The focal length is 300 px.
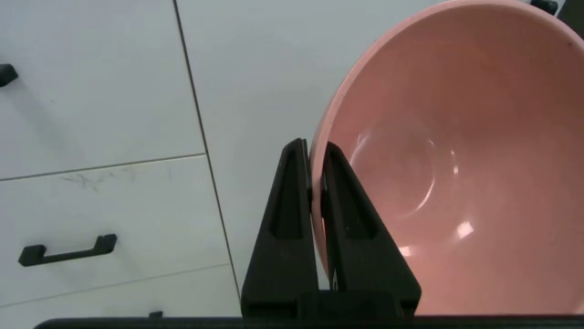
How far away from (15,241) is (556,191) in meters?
0.500

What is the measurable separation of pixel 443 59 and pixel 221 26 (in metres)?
0.181

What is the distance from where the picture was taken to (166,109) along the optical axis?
0.917 ft

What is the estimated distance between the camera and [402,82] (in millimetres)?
141

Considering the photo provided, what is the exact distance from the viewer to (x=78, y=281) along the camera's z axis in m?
0.408

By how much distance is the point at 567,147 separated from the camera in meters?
0.140

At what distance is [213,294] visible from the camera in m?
0.488

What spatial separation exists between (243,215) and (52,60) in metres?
0.244

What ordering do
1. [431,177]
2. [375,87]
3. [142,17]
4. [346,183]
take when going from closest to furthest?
[346,183] < [375,87] < [431,177] < [142,17]

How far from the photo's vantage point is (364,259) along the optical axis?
0.070m

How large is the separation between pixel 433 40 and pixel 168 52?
0.210m

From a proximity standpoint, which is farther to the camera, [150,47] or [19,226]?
[19,226]

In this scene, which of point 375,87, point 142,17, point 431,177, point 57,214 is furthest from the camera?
point 57,214

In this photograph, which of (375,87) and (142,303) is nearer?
(375,87)

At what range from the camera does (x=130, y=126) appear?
28.4 cm

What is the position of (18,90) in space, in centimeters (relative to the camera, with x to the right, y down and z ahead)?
(-22.8, -6.6, 24.8)

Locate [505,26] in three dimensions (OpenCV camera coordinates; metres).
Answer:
(0.079, -0.052, 0.110)

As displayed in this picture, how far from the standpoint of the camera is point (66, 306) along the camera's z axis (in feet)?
1.437

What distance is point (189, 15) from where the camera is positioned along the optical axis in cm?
23.5

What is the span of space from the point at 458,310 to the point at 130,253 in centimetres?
38.6

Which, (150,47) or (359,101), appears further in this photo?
(150,47)

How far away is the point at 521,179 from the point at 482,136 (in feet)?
0.097

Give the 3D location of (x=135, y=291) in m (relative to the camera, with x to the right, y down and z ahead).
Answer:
(-0.233, 0.183, 0.445)
